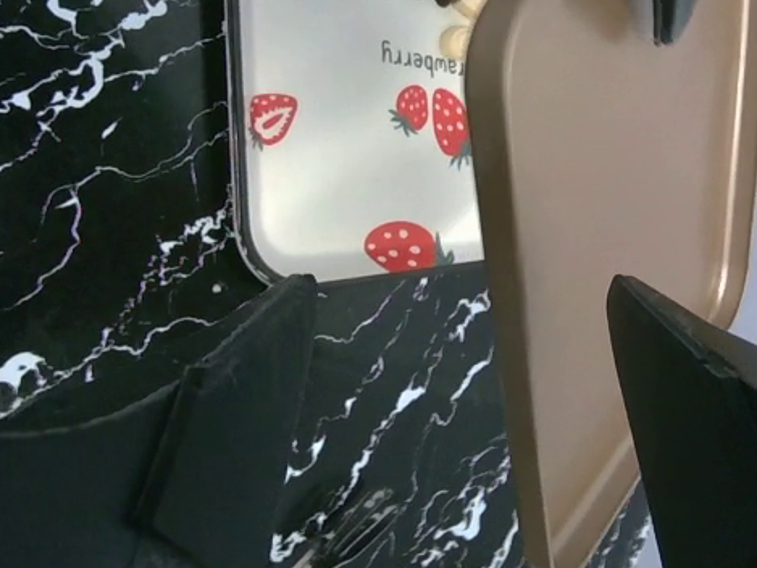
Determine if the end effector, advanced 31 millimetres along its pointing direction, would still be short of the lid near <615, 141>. Yes
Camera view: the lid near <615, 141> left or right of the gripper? My answer: right.
